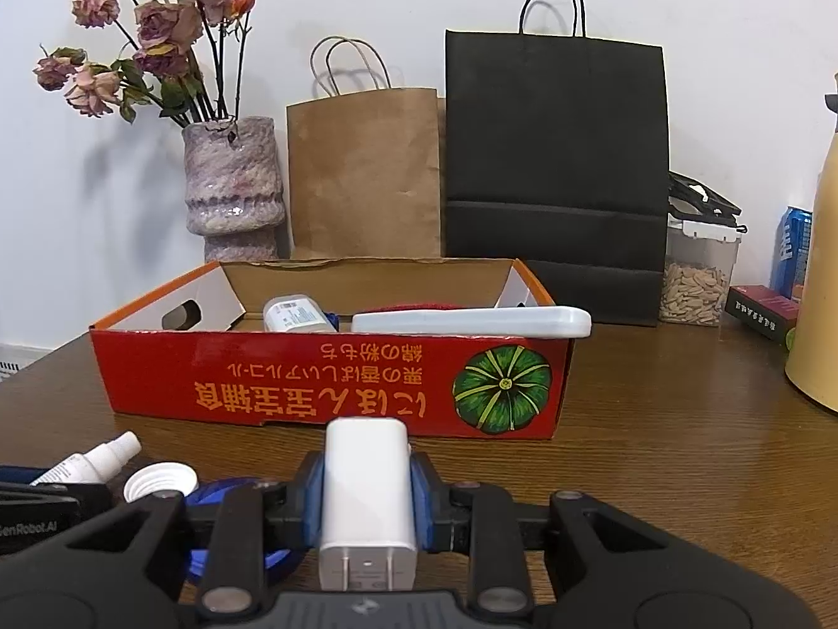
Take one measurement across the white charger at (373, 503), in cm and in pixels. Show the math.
Real size ≈ 2.1 cm
Edge pixels: (322, 503), (413, 503)
Apparent size = 413 − 322 = 91 px
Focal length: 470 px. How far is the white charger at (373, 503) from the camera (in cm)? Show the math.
Depth = focal length × real size / apparent size = 470 × 2.1 / 91 = 10.8 cm
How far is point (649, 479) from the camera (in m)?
0.233
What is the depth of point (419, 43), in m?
0.521
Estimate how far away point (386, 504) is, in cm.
10.5
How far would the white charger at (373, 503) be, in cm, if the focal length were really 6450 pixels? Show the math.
Depth = focal length × real size / apparent size = 6450 × 2.1 / 91 = 148.8 cm
